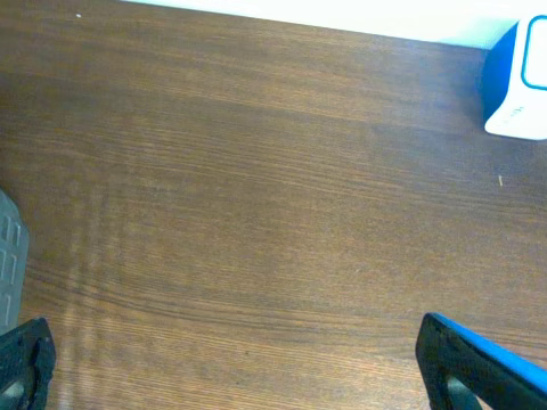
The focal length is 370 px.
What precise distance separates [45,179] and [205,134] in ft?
0.647

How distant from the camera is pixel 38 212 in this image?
395mm

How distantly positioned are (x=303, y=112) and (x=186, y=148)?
0.518 feet

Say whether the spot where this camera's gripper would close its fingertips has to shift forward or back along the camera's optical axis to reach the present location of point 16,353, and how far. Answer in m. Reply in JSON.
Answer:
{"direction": "back", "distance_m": 0.018}

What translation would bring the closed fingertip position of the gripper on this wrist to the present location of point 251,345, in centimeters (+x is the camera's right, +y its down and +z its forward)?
(-1.3, 11.0, 28.1)

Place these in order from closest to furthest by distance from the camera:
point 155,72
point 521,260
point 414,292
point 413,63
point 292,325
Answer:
point 292,325 < point 414,292 < point 521,260 < point 155,72 < point 413,63

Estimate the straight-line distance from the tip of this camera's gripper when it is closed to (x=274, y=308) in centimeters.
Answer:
30.6

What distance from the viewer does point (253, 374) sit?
367mm

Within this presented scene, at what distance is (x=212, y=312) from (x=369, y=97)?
0.339m

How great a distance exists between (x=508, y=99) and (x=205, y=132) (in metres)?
0.360

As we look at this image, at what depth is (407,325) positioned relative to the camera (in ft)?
1.322

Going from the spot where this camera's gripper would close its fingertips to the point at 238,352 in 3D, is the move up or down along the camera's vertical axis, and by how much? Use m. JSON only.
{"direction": "down", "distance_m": 0.115}

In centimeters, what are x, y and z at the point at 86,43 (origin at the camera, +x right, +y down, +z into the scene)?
(-25.7, -22.1, 48.2)

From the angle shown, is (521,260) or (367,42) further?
(367,42)

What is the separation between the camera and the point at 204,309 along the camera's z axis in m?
0.382

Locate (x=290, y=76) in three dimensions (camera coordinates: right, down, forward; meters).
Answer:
(0.021, -0.172, 0.500)

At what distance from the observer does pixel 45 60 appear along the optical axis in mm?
466

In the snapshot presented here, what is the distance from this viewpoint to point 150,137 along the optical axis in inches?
17.50

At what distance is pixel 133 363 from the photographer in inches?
13.97

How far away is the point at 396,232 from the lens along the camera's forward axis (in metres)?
0.439

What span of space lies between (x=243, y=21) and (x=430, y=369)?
0.534 metres

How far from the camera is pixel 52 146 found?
42.5cm

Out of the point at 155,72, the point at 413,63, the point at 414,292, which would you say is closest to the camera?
the point at 414,292

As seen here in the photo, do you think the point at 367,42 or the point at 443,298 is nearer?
the point at 443,298

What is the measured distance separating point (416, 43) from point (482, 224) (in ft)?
0.888

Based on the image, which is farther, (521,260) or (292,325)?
(521,260)

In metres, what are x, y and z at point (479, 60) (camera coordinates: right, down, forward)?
(0.286, -0.202, 0.544)
